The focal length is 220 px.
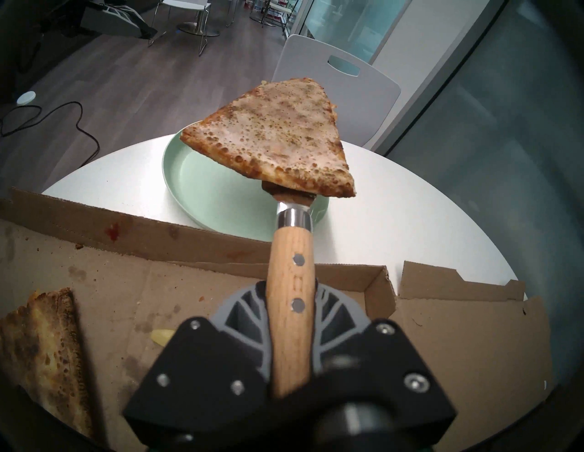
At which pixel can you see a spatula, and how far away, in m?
(290, 283), 0.090 m

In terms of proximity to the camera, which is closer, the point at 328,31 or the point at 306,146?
the point at 306,146

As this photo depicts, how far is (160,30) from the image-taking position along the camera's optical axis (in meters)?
2.176

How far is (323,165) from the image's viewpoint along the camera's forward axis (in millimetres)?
154

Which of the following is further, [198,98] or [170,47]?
[170,47]

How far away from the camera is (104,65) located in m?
1.458

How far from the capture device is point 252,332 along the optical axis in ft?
0.250

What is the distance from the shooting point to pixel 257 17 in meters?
3.857

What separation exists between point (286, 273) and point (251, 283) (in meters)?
0.103

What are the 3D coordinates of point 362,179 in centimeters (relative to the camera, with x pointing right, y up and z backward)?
(12.0, 6.9, -35.7)

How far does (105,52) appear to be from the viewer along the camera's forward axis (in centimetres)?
156.0

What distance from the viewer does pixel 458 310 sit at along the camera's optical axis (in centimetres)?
26.3

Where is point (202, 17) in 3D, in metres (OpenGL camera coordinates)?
(-1.130, 2.654, -2.401)

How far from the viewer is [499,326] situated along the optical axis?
0.276 metres

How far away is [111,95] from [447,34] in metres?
1.957

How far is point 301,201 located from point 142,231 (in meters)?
0.115

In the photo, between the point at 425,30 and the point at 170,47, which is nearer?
the point at 425,30

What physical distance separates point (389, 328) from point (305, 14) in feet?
14.628
